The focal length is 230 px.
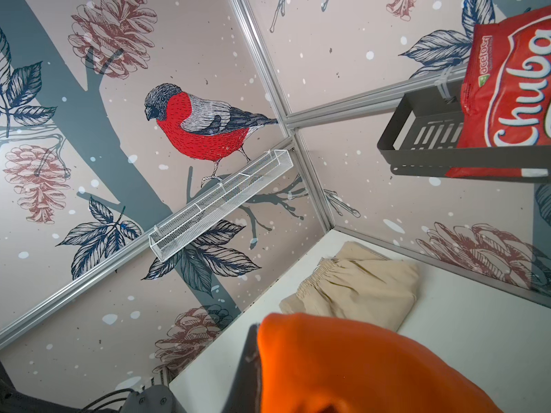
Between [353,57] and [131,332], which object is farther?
[131,332]

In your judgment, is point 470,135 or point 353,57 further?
point 353,57

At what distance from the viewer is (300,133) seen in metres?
0.796

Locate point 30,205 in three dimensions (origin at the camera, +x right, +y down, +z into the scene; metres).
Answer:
(-0.561, -0.003, 0.498)

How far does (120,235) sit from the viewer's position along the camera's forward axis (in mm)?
601

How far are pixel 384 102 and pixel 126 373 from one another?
0.944m

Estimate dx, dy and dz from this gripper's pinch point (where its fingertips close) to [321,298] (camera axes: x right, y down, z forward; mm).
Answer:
(124, 175, 519)

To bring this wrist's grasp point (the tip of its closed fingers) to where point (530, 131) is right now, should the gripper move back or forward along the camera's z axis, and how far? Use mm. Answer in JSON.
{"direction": "forward", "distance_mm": 170}

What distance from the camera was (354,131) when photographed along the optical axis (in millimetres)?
631

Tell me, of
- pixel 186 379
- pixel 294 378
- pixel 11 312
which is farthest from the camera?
pixel 186 379

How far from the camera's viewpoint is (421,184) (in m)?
0.572

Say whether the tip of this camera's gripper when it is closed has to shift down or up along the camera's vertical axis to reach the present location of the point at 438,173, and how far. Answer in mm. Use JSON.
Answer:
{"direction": "up", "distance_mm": 95}

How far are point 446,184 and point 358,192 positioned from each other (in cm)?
24.9

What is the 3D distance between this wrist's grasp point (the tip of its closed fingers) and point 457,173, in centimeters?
36.4

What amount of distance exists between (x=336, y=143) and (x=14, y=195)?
0.808 m

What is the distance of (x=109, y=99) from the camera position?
0.544 meters

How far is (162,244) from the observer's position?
59.9 cm

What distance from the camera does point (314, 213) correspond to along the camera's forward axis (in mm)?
932

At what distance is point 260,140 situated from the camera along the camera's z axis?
768 millimetres

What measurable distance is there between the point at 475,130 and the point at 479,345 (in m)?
0.374

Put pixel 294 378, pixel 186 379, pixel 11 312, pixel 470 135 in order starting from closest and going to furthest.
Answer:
pixel 294 378 → pixel 470 135 → pixel 11 312 → pixel 186 379

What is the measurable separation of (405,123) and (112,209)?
0.699 metres

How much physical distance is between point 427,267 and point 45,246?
93.6 centimetres

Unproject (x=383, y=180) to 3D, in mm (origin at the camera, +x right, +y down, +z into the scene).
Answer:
(292, -67, 651)

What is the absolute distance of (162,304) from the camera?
0.682 meters

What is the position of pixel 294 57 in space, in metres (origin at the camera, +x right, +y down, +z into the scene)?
(0.050, -0.383, 0.634)
